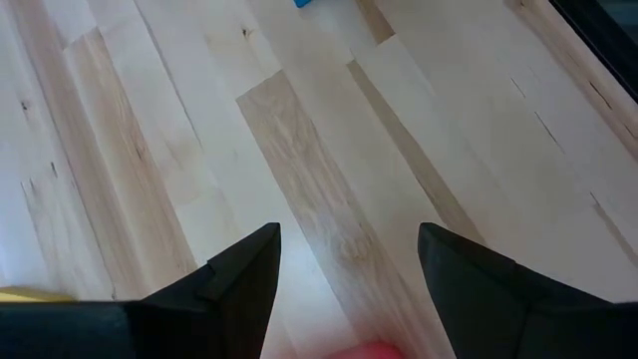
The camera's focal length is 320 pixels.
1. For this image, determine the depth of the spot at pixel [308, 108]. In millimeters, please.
248 mm
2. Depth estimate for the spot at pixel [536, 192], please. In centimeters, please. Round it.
21 cm
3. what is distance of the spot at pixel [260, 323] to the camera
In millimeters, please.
84 mm
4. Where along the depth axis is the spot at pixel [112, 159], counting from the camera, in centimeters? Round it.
28 cm
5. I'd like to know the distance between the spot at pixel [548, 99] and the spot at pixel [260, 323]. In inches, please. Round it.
9 in
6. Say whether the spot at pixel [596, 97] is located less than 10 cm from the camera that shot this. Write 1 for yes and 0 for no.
0
